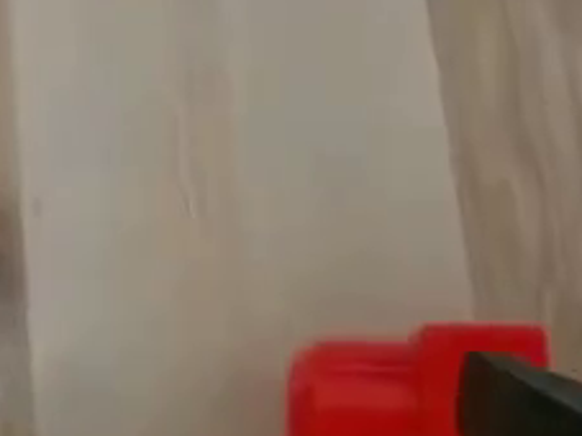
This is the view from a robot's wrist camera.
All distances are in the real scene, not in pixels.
point (155, 157) to point (132, 265) dist	23 mm
distance from point (67, 144) to point (316, 165)	51 mm
point (193, 180) depth (from camera)	168 mm
lens-to-point (132, 265) distance	163 mm
distance camera to point (316, 165)	173 mm
